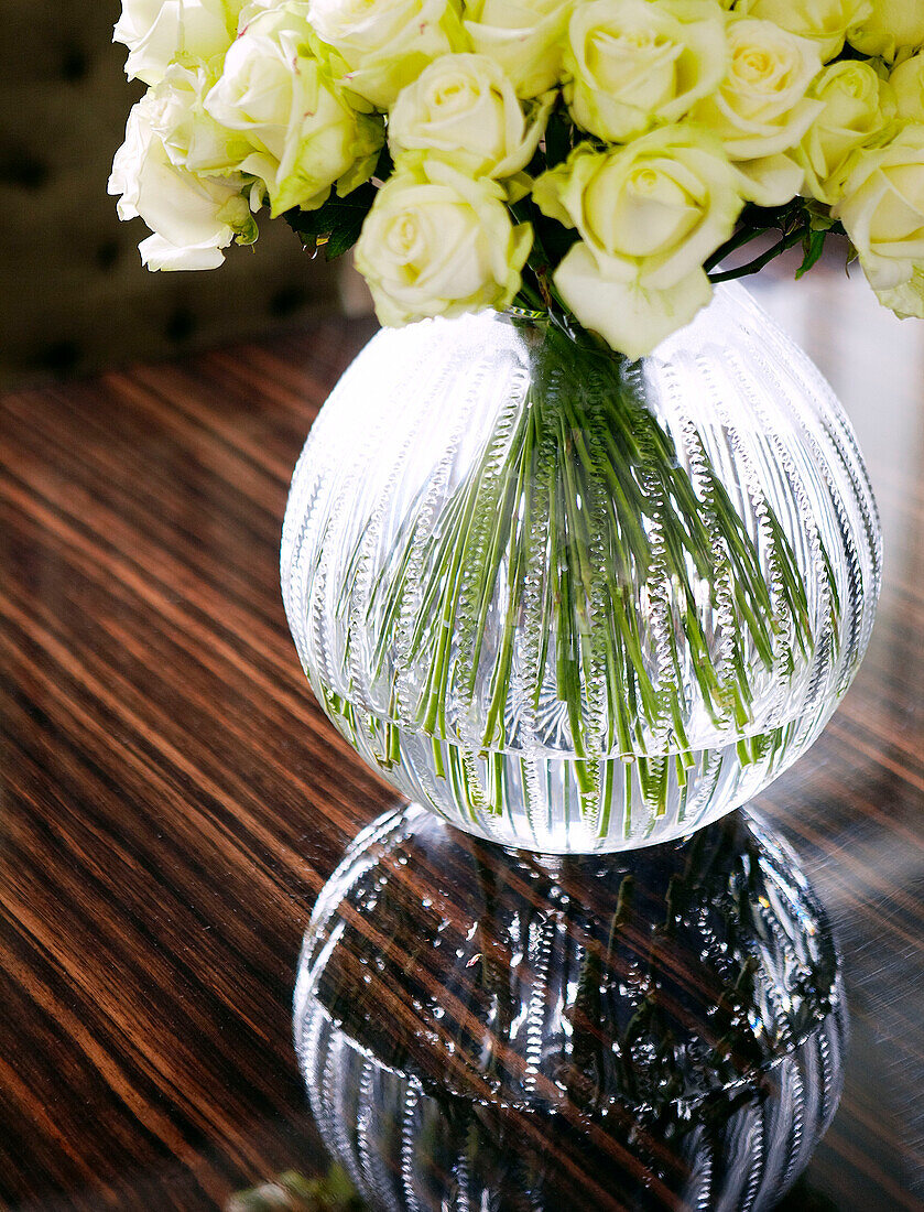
Estimate the round glass vase @ <582, 572>'s real width, not how big it looks in the image. No need to be exact.

0.19 metres

Which of these two is further from the camera: the round glass vase @ <582, 572>, the pale yellow rose @ <642, 230>?

the round glass vase

Does the pale yellow rose @ <642, 230> surpass 0.1 metres in width? (Y/N)

N

Estimate the camera's range to the green leaf @ <333, 220>. No need to be exact.

0.73 metres

